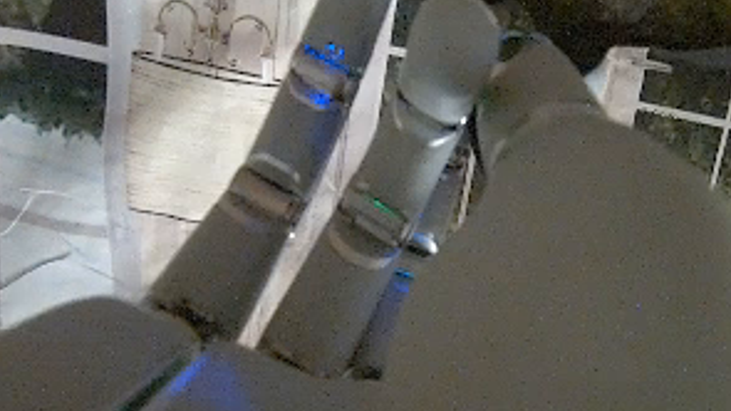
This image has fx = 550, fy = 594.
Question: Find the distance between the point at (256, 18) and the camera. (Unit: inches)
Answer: 15.5 in.

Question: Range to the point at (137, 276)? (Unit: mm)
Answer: 468 mm.

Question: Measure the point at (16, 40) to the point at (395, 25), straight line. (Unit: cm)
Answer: 25.6 cm.

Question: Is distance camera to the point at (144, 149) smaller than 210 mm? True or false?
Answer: False.

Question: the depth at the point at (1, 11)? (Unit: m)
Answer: 0.410 m.

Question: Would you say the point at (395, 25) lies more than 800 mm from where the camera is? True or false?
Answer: False.

